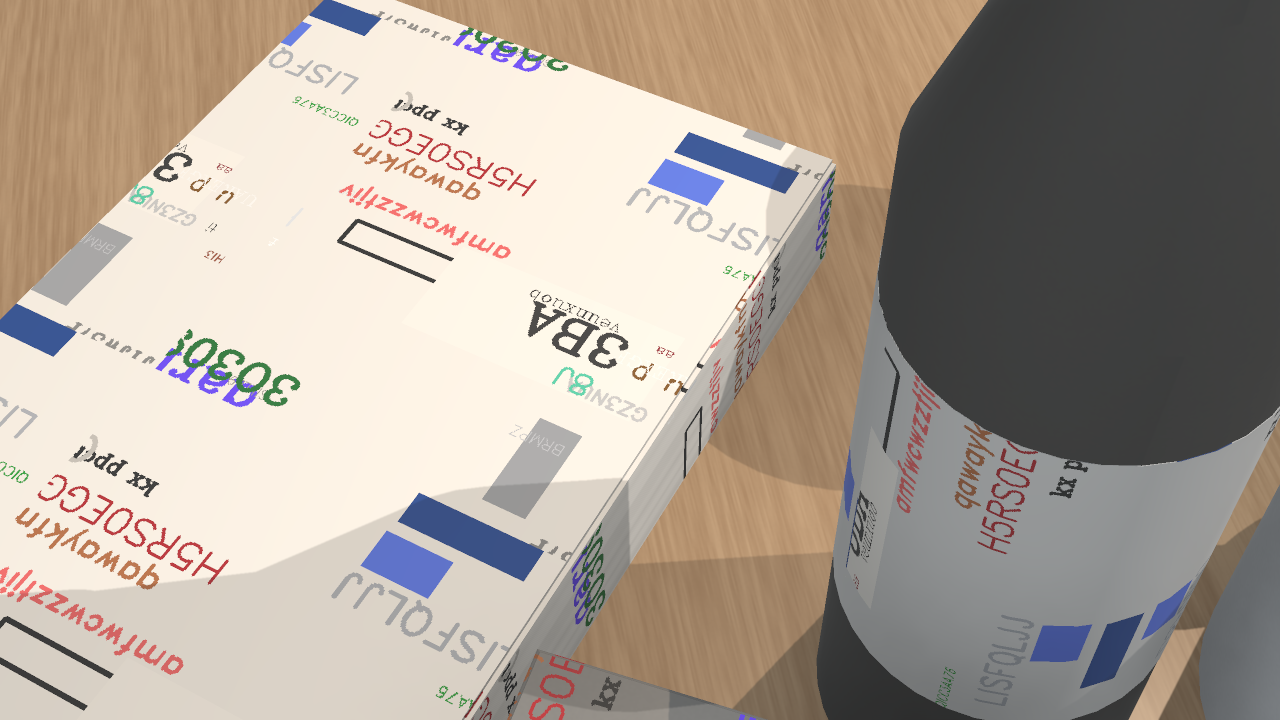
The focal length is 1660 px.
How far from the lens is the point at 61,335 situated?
0.339m

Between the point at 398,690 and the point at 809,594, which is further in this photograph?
the point at 809,594

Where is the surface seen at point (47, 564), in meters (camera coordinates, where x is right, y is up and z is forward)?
(-0.109, -0.038, 0.305)

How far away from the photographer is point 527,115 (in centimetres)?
37.8

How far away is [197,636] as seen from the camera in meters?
0.295

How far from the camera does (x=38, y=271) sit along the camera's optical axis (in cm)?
39.2

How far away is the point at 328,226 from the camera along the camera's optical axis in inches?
14.06

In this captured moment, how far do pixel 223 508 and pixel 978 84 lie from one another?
17.5cm

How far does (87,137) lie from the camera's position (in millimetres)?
420

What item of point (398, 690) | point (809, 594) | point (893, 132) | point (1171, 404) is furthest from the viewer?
point (893, 132)

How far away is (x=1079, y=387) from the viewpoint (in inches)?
8.07

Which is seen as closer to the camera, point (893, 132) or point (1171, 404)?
point (1171, 404)

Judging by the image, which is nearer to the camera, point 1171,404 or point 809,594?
point 1171,404

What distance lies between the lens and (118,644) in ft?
0.966

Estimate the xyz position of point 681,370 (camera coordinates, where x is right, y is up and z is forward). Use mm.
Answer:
(8, -2, 332)

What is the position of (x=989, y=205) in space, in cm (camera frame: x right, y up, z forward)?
(4.2, 1.9, 19.9)

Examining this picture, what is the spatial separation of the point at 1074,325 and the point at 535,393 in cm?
15.0

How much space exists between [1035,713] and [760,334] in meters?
0.120

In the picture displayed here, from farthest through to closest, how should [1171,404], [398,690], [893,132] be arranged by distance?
[893,132]
[398,690]
[1171,404]

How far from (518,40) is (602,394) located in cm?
14.9

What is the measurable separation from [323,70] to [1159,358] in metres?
0.243

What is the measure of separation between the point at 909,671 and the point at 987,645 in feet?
0.071

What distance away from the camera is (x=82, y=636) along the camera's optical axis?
0.296 metres
